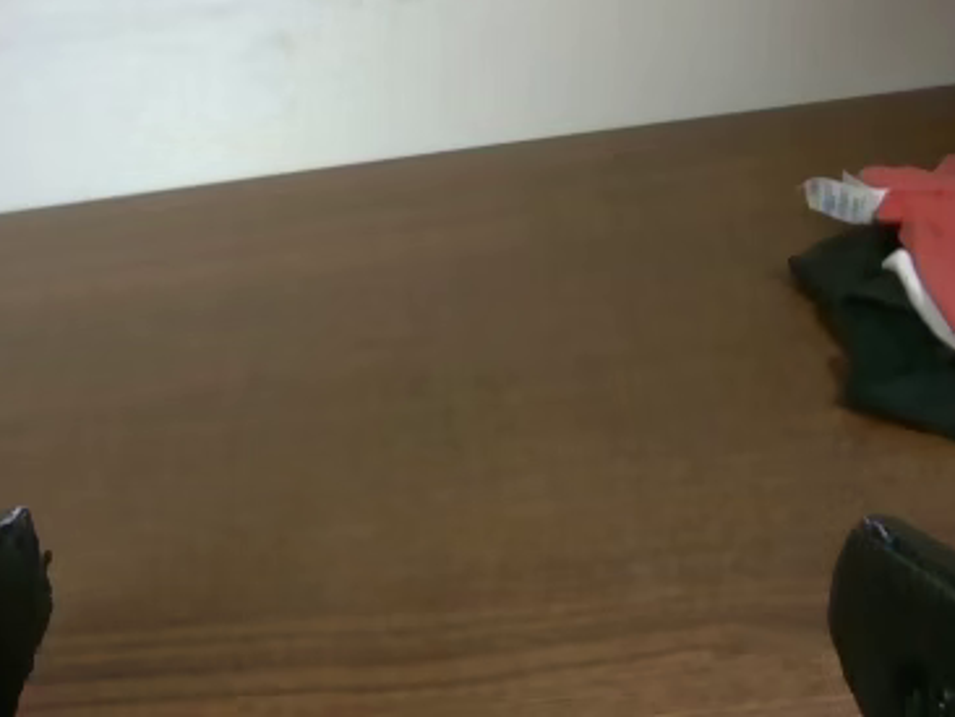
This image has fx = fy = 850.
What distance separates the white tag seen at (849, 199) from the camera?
approx. 17.7 in

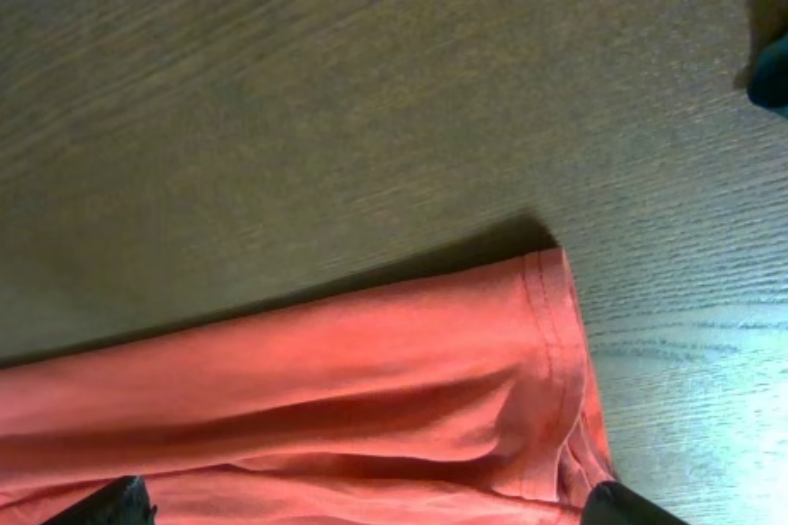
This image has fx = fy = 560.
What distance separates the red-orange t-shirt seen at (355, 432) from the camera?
approx. 10.1 in

